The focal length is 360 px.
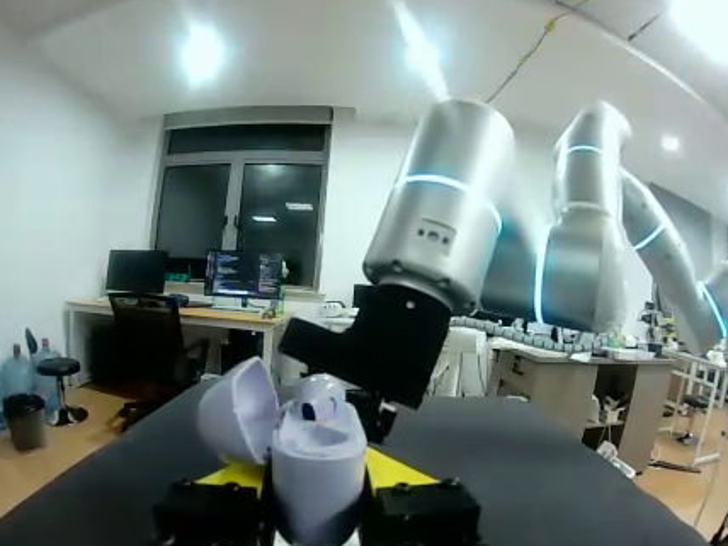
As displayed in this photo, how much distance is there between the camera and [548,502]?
29.0cm

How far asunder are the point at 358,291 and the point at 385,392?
8.145ft

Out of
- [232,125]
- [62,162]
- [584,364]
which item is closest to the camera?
[584,364]

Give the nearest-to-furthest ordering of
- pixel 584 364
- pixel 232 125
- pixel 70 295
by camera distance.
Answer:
pixel 584 364
pixel 70 295
pixel 232 125

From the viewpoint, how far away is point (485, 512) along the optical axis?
0.917 feet

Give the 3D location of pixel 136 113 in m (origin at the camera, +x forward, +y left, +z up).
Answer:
(2.649, 2.055, 1.603)

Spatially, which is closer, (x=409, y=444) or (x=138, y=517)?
(x=138, y=517)

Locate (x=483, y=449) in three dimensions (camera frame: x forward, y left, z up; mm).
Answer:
(437, -175, -239)

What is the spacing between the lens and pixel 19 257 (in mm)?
1496

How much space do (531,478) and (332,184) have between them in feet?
9.352

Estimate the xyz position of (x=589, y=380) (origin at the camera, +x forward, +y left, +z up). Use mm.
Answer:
(1393, -1083, -457)

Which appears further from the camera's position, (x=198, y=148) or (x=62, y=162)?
(x=198, y=148)

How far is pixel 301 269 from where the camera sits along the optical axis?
3038 mm

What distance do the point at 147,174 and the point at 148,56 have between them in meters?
1.430

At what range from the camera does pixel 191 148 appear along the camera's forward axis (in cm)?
309.0

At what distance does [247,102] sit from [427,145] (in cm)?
305.1

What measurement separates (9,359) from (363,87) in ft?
10.346

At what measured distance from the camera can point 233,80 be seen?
7.896 feet

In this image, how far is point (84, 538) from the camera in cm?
15.1

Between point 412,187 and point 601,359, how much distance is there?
1.633 metres

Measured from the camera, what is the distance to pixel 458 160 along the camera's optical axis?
0.271 meters

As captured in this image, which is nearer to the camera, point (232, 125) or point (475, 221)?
point (475, 221)

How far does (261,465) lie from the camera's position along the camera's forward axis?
0.088 metres
